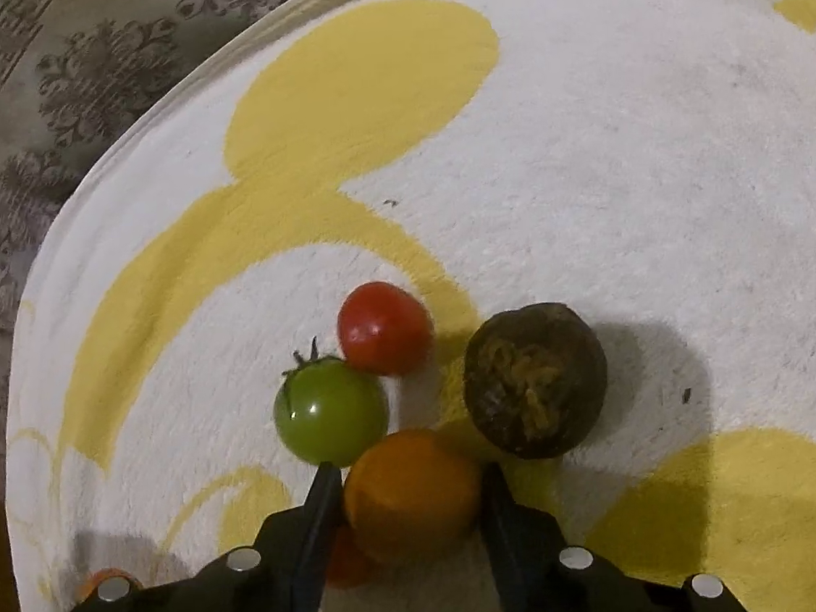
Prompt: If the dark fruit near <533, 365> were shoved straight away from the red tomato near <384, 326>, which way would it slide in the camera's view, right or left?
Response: right

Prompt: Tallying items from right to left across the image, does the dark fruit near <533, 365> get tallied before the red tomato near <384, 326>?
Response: yes

